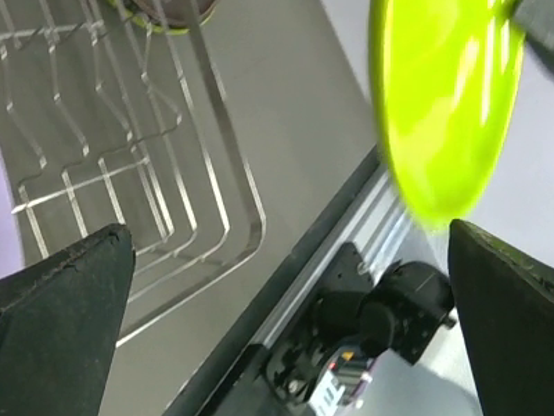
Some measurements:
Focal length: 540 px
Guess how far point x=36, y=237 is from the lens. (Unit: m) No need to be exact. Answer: 0.37 m
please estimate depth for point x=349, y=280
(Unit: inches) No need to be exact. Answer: 25 in
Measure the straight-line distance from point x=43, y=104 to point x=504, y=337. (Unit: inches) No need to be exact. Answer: 14 in
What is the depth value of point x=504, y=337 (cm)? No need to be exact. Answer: 11 cm
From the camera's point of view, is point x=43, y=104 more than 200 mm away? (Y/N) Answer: Y
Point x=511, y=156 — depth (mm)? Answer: 709 mm
